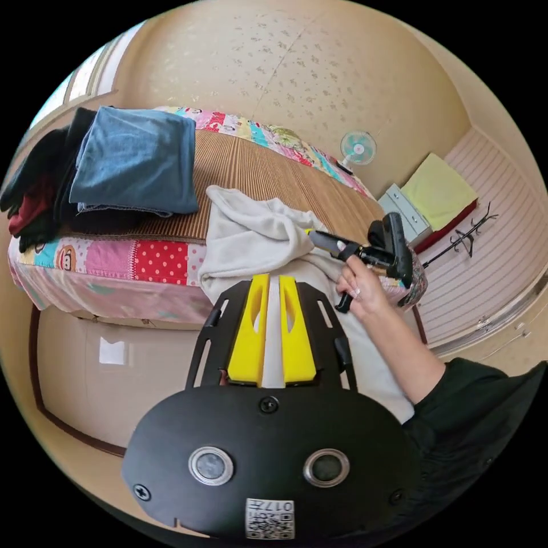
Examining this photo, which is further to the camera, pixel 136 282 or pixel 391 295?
pixel 391 295

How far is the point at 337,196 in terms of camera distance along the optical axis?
1.053m

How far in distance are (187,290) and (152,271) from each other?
0.104m

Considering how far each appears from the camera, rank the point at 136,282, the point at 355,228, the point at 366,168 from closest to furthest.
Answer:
1. the point at 136,282
2. the point at 355,228
3. the point at 366,168

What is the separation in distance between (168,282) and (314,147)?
2.567m

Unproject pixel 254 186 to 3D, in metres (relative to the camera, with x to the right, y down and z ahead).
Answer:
(-0.100, -0.408, 0.630)

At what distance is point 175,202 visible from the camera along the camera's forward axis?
0.330m

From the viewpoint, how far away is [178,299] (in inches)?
16.40

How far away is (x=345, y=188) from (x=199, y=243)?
1.438 metres

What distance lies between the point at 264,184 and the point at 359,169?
8.153ft

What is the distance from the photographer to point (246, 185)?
609mm

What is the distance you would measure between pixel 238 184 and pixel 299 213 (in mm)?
289

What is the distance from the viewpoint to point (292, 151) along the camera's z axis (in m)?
1.272

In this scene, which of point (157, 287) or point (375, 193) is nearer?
point (157, 287)

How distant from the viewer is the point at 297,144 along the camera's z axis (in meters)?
1.387

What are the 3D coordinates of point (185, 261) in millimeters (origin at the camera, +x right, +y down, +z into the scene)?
(-228, -48, 363)

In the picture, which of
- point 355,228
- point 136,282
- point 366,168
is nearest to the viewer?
point 136,282

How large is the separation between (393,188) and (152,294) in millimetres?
3730

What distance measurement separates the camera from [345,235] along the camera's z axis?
0.784 meters

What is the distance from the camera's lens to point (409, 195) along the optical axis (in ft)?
7.059

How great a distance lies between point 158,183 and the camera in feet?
0.888

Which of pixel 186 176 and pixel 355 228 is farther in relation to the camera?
pixel 355 228

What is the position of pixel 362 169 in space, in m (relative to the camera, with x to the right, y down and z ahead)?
(1.446, -1.877, 2.118)
